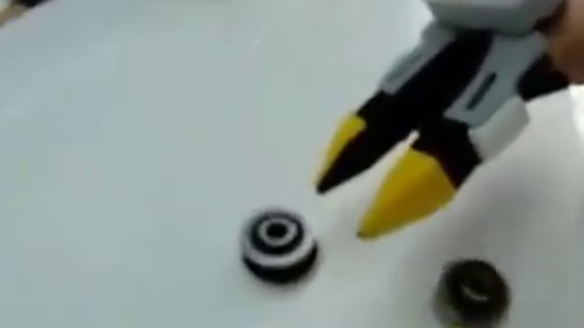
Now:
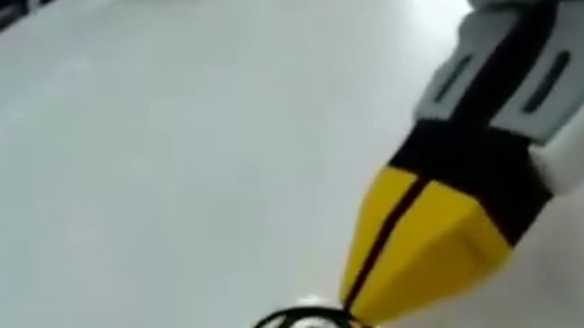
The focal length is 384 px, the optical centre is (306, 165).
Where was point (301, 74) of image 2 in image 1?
[311, 71]
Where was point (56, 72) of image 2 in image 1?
[108, 45]
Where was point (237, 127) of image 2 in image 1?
[256, 103]
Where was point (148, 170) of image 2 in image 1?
[187, 125]
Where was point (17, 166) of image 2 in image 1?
[75, 113]
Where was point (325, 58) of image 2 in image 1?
[331, 61]
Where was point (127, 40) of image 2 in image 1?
[171, 26]
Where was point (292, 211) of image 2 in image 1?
[288, 161]
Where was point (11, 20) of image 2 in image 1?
out of view
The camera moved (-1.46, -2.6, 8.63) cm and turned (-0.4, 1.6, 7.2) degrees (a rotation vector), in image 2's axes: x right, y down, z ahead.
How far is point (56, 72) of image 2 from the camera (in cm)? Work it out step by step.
Match in image 1: (108, 45)
Lens distortion: too large to triangulate
Estimated depth ≈ 39.3 cm
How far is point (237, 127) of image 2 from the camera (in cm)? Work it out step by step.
Match in image 1: (256, 103)
Lens distortion: small
With the camera's turn undone = (256, 103) rotated by (0.4, -1.6, -7.2) degrees = (237, 107)
Shift in y = 107 − 127 = -20 px
Pixels from centre = 107 − 165 = -58 px
Depth = (focal length × move down − pixels from centre × move ahead) / shift = (384 × (-2.6) − (-58) × 8.63) / (-20) = (-998.4 − (-500.54)) / (-20) = -497.86 / (-20) = 24.9 cm
